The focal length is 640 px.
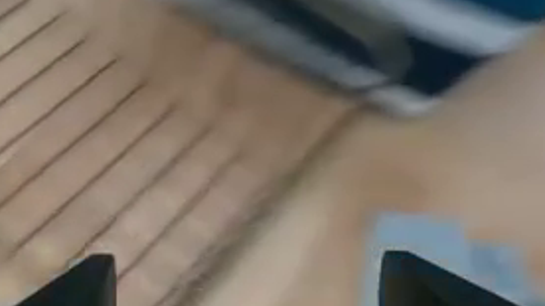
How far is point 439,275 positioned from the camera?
0.318 ft

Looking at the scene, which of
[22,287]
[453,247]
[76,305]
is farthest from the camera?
[453,247]

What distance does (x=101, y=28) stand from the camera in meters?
0.47

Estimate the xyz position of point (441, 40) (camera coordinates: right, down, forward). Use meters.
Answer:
(0.101, -0.068, 0.408)

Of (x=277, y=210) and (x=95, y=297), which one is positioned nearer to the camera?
(x=95, y=297)

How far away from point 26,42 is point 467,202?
0.33 meters

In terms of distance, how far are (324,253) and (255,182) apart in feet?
0.21

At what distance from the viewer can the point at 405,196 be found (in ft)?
1.49

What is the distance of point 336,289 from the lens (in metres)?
0.40

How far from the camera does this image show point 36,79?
42.9 cm

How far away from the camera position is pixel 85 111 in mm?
425

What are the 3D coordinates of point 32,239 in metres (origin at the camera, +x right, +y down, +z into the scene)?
(-0.143, 0.052, 0.366)

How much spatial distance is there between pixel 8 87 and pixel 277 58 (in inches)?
7.85

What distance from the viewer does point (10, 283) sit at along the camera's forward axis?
349 mm

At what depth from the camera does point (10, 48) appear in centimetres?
43.7

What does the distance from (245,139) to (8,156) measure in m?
0.16

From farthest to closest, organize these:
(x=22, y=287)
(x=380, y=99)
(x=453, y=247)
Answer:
1. (x=380, y=99)
2. (x=453, y=247)
3. (x=22, y=287)

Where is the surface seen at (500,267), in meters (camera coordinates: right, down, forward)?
(0.142, 0.073, 0.425)

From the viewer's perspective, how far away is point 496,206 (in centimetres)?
47.0

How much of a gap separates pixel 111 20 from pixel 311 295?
0.25 m

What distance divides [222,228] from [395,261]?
305 millimetres

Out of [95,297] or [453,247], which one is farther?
[453,247]

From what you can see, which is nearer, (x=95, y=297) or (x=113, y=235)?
(x=95, y=297)
